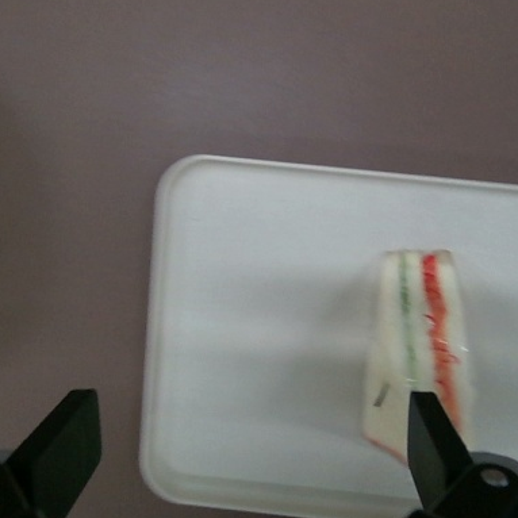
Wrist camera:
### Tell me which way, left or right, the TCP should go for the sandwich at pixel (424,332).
Should be right.

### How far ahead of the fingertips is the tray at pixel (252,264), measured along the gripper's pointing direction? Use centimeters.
22.6 cm or so.

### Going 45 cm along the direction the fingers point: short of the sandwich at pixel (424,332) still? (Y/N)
N

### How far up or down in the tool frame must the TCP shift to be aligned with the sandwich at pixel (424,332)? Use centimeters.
The up/down offset of the sandwich at pixel (424,332) from the tool axis, in the end effector's frame, is 5.2 cm down.

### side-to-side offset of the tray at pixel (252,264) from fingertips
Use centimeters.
For the tray at pixel (252,264): 2.0 cm to the left.

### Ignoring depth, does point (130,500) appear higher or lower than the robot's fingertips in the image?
In the image, point (130,500) appears lower than the robot's fingertips.

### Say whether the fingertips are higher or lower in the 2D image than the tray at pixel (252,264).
In the 2D image, the fingertips appear lower than the tray at pixel (252,264).

